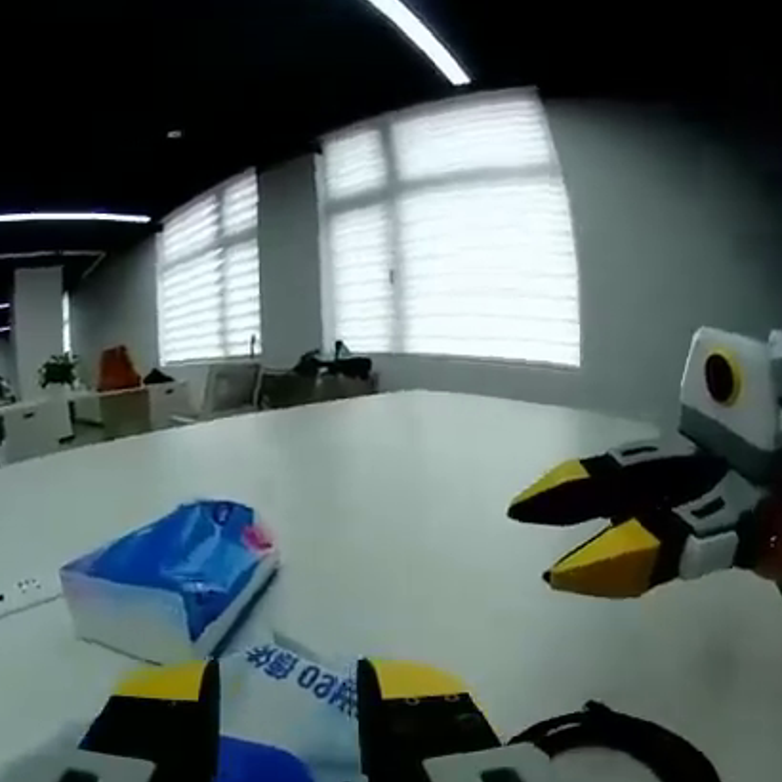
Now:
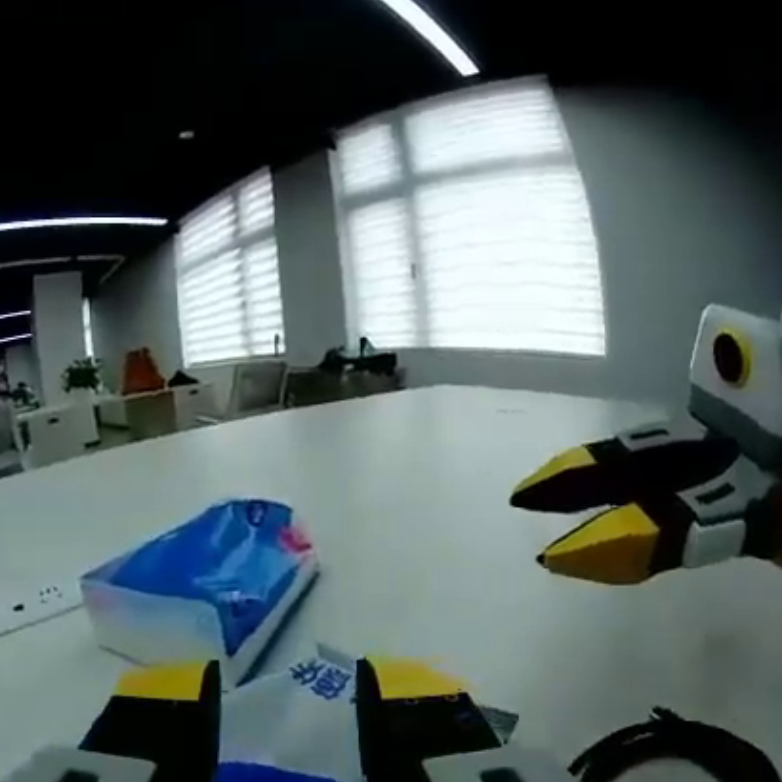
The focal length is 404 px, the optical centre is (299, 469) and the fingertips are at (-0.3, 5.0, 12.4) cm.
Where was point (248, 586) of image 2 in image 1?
[211, 579]
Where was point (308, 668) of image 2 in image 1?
[262, 652]
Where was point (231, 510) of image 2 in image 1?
[199, 509]
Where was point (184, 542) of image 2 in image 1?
[156, 537]
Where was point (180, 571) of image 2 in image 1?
[152, 564]
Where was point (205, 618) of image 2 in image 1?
[172, 607]
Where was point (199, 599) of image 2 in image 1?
[167, 589]
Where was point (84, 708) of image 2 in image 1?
[65, 695]
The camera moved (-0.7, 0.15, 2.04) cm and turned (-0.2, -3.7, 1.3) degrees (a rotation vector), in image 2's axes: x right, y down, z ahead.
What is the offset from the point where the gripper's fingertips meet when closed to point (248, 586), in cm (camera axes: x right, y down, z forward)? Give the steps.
Match in image 1: (211, 579)
Lens distortion: small
Corrected for the turn = (211, 579) rotated by (0.2, 3.7, -1.3) degrees = (241, 578)
Disparity in y = 578 - 586 = -8 px, too small to triangulate
Depth ~ 21.0 cm
Right of the camera ~ -2.8 cm
Down from the camera ~ 6.3 cm
From the fingertips = (right, down, depth) - fingertips = (-2.8, 6.3, 21.0) - (-0.3, 5.0, 12.4) = (-2.5, 1.3, 8.6) cm
Between the fingers? no
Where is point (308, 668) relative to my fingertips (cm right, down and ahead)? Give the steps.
Match in image 1: (262, 652)
Lens distortion: too large to triangulate
Depth ~ 17.4 cm
Right of the camera ~ 0.4 cm
Down from the camera ~ 9.4 cm
From the fingertips = (right, down, depth) - fingertips = (0.4, 9.4, 17.4) - (-0.3, 5.0, 12.4) = (0.7, 4.4, 5.0) cm
Between the fingers? no
